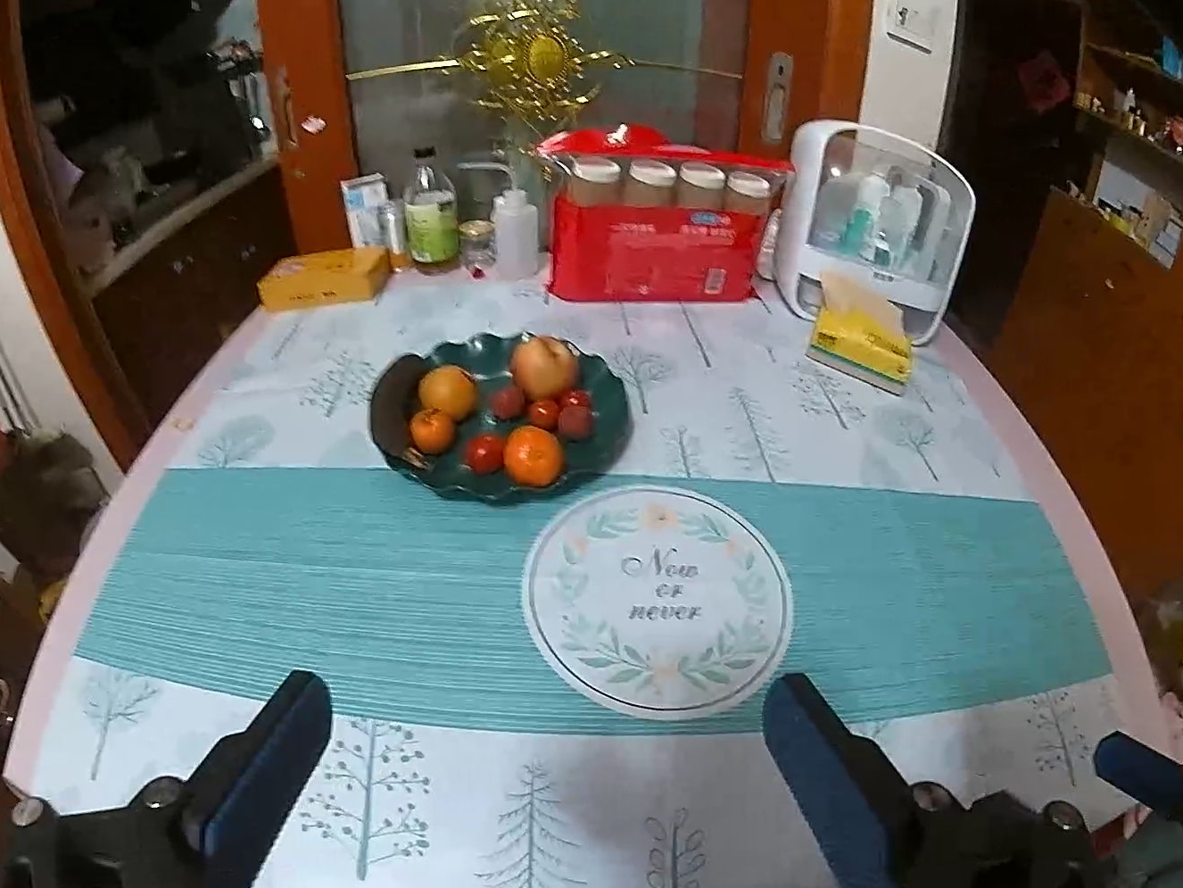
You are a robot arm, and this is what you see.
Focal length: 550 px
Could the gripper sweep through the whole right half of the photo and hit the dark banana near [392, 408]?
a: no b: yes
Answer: a
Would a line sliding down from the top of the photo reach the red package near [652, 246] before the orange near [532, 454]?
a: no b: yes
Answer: b
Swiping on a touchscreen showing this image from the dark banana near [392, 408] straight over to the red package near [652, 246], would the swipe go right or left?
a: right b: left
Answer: a
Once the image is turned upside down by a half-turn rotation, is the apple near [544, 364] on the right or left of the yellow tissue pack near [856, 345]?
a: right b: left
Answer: a
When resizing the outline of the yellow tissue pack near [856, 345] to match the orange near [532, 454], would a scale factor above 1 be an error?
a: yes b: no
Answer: a
